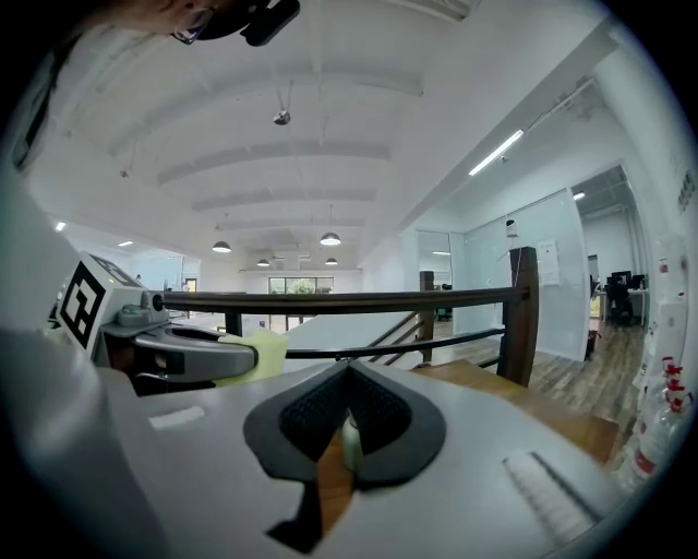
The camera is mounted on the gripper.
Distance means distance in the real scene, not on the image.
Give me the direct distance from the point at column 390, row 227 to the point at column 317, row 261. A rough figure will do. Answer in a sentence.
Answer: Measured point to point, the point at column 390, row 227 and the point at column 317, row 261 are 3.55 metres apart.
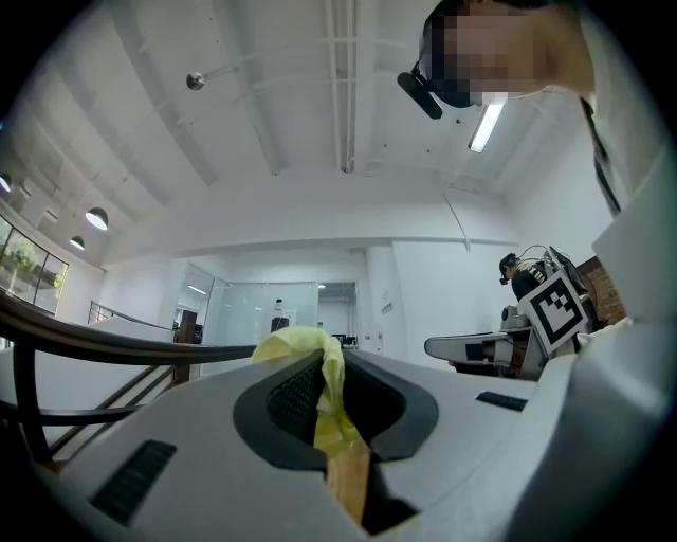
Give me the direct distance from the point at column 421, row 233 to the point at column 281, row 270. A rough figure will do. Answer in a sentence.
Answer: Measured point to point, the point at column 421, row 233 and the point at column 281, row 270 are 3.24 metres apart.
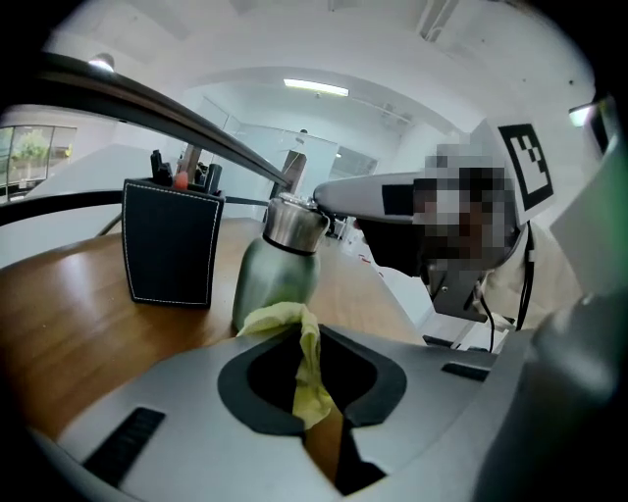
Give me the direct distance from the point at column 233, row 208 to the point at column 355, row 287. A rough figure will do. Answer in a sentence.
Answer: Measured point to point, the point at column 233, row 208 and the point at column 355, row 287 are 3.86 metres apart.
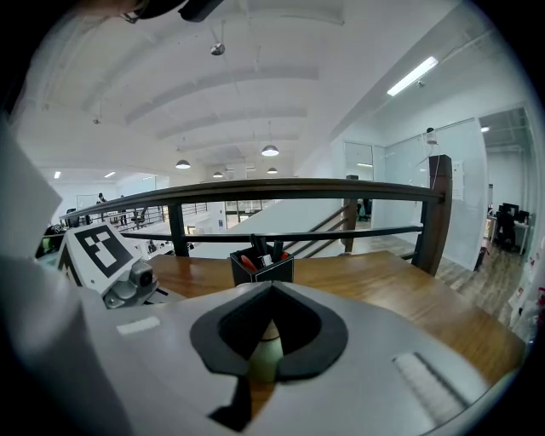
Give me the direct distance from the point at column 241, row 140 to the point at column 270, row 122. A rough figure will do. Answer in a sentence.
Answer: Measured point to point, the point at column 241, row 140 and the point at column 270, row 122 are 1.63 metres apart.
